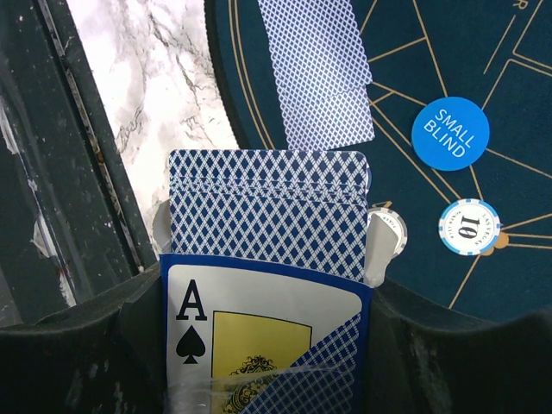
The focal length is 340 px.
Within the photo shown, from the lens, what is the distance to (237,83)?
0.845 feet

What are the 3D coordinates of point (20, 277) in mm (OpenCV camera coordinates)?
(-239, 63, 308)

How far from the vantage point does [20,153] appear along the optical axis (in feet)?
0.984

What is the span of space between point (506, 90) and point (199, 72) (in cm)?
22.3

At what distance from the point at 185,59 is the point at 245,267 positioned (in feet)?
0.740

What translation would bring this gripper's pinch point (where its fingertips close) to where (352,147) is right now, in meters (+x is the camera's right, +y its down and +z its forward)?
(0.059, -0.065, 0.097)

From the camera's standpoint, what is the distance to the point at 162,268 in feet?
0.345

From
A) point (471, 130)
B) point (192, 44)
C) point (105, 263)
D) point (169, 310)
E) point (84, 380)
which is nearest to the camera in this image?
point (84, 380)

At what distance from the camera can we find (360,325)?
0.320 ft

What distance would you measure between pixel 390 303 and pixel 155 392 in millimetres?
73

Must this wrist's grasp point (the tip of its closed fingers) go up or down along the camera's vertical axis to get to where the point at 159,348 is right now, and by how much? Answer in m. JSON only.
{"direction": "down", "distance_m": 0.023}

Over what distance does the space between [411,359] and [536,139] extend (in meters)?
0.234

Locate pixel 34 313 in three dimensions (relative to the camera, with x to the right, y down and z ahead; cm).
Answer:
(-22.6, 9.6, 30.9)

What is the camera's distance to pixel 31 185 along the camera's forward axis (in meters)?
0.299

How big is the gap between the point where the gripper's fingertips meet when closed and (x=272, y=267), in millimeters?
49

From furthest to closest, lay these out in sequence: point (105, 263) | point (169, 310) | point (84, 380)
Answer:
point (105, 263) > point (169, 310) > point (84, 380)

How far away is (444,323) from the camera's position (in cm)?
6.5

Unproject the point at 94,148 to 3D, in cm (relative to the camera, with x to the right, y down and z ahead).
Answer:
(-16.1, -5.3, 29.3)

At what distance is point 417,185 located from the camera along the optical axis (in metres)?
0.241

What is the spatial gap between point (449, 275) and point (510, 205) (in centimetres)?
6.3

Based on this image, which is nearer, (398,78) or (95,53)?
(398,78)

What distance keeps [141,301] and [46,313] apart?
11.38 inches

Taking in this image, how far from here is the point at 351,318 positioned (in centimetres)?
9.6

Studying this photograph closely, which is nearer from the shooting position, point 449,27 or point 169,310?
point 169,310

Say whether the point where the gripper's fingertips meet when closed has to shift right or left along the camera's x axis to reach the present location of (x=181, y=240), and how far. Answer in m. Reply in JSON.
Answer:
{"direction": "left", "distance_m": 0.025}

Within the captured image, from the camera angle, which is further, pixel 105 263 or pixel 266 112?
pixel 105 263

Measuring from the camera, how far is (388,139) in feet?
0.794
